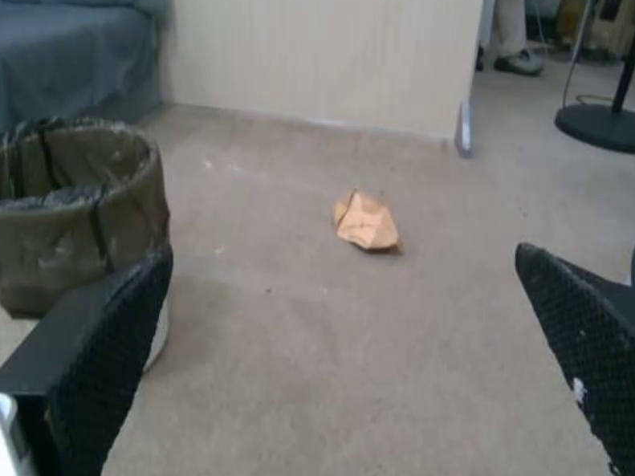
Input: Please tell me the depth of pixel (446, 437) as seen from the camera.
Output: approx. 56.2 cm
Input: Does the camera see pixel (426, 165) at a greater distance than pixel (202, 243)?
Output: yes
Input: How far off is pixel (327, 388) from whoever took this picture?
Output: approx. 61.7 cm
